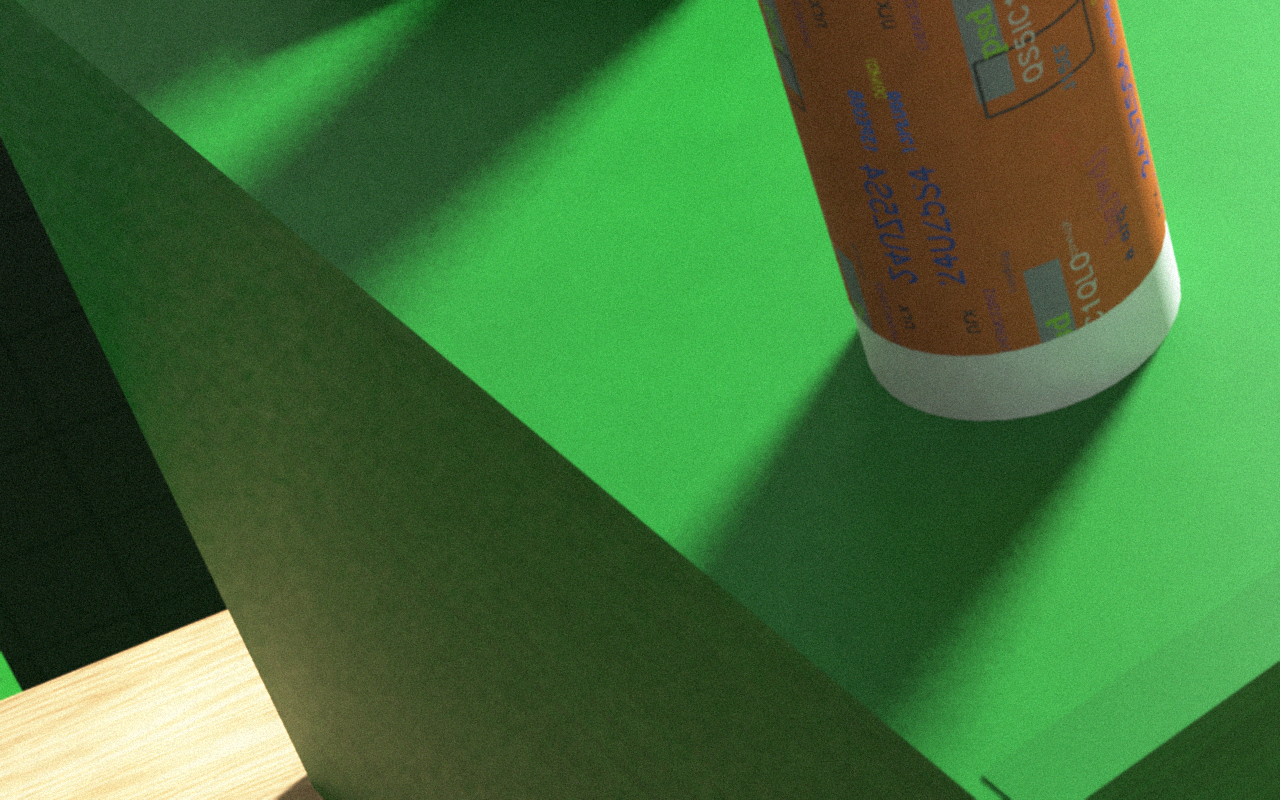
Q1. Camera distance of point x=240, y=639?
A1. 45.6 inches

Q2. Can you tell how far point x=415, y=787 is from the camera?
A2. 36.8 inches

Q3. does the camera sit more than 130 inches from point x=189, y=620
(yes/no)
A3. no

